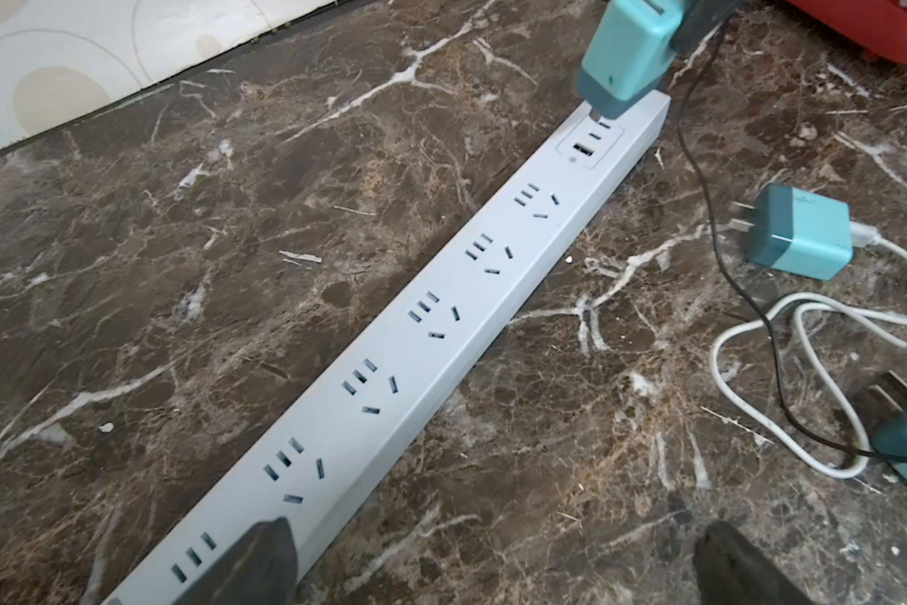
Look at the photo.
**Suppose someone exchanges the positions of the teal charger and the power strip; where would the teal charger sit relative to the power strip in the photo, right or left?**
left

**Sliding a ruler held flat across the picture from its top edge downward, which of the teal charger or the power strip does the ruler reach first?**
the teal charger

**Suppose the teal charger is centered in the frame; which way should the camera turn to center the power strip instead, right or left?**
left

